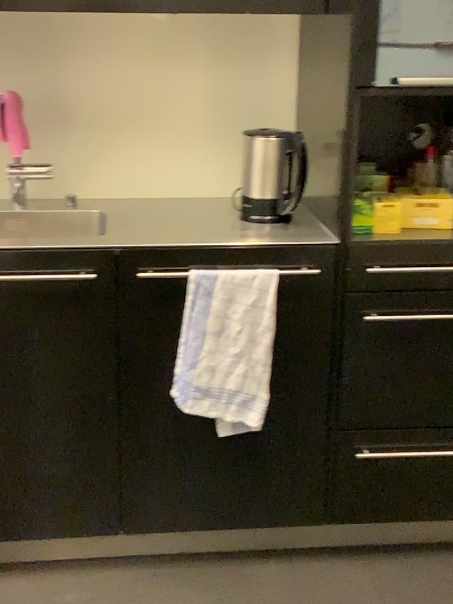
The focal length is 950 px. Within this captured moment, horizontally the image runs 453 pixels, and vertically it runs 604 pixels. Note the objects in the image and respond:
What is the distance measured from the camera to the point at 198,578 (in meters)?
2.52

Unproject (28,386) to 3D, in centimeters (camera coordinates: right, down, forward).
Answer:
(-49, 21, 237)

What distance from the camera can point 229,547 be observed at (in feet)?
8.50

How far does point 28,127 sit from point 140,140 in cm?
33

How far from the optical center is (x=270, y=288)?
237 cm

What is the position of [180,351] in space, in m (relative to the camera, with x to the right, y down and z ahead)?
(-0.11, 0.12, 2.35)

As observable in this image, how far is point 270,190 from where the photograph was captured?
98.2 inches

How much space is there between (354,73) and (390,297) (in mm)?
571

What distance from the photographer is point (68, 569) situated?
2.53 meters

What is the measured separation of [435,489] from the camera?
2.62 metres

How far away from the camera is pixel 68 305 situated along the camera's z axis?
2.31m

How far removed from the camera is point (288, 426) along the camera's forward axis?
2493mm

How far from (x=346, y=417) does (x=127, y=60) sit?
1207 millimetres

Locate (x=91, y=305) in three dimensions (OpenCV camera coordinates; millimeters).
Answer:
(-332, 10, 2319)

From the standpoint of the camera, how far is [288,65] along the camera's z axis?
282cm
